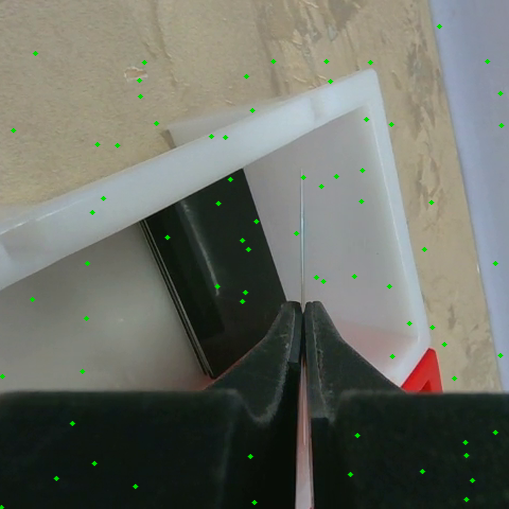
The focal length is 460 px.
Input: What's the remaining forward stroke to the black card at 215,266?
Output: 43 mm
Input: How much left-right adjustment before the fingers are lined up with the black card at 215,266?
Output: 39 mm left
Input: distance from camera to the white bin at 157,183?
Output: 102 mm
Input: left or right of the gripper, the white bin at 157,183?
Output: left
